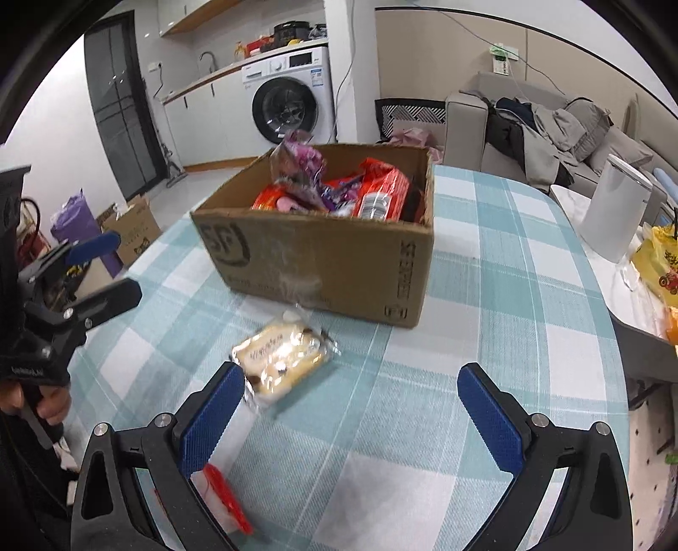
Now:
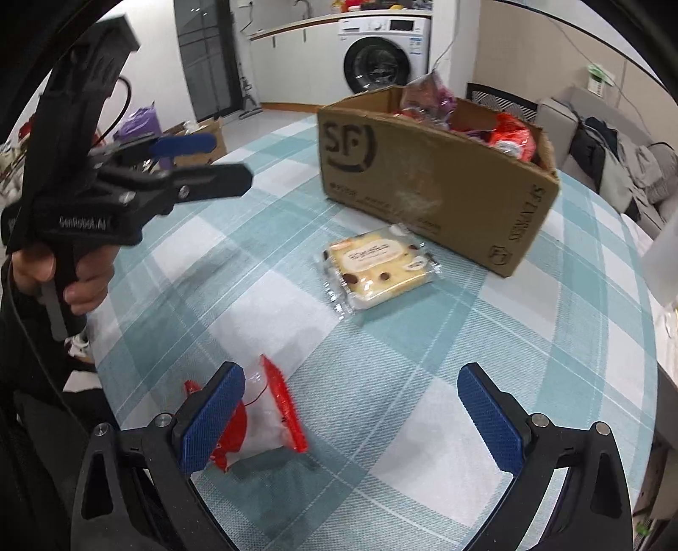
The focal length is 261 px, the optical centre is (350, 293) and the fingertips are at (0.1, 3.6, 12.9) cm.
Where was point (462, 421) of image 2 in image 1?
[385, 484]
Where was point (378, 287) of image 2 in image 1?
[278, 382]
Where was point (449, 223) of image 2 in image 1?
[337, 296]
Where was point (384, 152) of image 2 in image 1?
[255, 245]
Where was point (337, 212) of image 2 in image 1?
[241, 304]
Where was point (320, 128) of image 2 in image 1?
[199, 230]
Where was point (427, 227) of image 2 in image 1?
[320, 302]
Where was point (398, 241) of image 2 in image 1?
[291, 328]
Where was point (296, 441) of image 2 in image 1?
[243, 526]
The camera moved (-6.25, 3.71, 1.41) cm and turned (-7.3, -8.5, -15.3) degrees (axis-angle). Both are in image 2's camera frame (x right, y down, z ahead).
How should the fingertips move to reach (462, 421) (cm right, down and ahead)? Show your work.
In image 1: (385, 484)
Lens distortion: too large to triangulate
Depth ≈ 15.0 cm
Right of the camera ≈ 7.7 cm
Down from the camera ≈ 8.7 cm
Offset = (right, down, depth) − fingertips = (7.7, 8.7, 15.0) − (0.1, 3.6, 12.9) = (7.6, 5.1, 2.1) cm
Would closing now pinch that exact spot? no
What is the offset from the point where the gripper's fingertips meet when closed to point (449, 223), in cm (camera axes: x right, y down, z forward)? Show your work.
In image 1: (337, 296)
Lens distortion: too large to triangulate
Depth ≈ 21.6 cm
Right of the camera ≈ 8.9 cm
Down from the camera ≈ -6.3 cm
Offset = (right, down, depth) − fingertips = (8.9, -6.3, 21.6) − (0.1, 3.6, 12.9) = (8.8, -9.9, 8.7) cm
Would closing now pinch that exact spot? no
